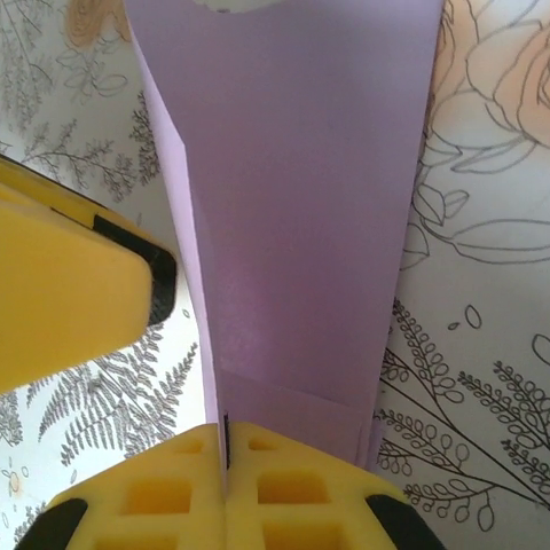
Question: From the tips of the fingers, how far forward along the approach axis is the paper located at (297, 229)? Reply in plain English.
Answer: Approximately 3.5 cm.

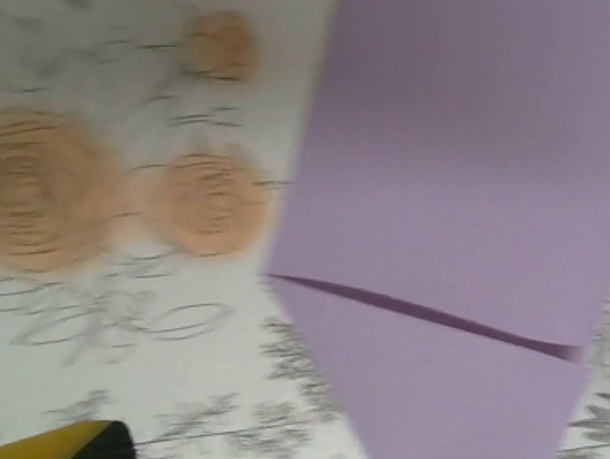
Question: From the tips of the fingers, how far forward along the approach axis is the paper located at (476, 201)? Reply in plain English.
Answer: Approximately 10.0 cm.

